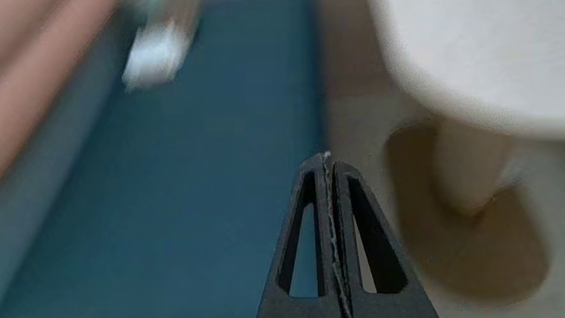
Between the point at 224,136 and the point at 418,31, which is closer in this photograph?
the point at 418,31

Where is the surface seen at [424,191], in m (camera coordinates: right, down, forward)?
(0.439, 0.102, 1.297)

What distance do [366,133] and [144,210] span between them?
38.99 inches

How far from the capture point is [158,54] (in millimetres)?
1090

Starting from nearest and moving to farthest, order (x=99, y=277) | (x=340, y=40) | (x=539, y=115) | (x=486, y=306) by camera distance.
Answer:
1. (x=539, y=115)
2. (x=99, y=277)
3. (x=486, y=306)
4. (x=340, y=40)

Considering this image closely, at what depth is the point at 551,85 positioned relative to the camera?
408 mm

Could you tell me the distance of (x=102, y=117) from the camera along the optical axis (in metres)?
0.94

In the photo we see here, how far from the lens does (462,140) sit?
3.380 ft

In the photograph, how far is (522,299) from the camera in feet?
3.37

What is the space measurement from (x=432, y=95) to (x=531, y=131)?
3.61 inches

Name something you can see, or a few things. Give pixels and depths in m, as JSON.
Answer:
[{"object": "dark blue bench seat", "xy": [164, 207], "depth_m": 0.714}]

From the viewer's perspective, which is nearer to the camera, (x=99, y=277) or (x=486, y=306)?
(x=99, y=277)

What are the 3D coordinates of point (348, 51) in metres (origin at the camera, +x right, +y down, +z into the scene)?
(0.256, -0.414, 1.655)

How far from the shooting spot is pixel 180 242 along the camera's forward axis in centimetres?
65.1

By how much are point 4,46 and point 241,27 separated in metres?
0.66

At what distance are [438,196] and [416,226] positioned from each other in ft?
0.36

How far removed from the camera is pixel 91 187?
772 millimetres

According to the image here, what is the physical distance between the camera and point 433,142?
4.761 ft
